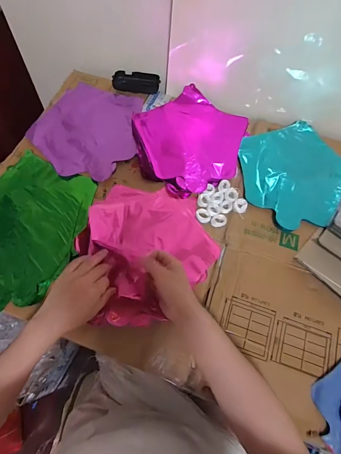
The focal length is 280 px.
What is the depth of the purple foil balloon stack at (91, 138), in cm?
61.7
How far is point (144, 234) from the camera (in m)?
0.467
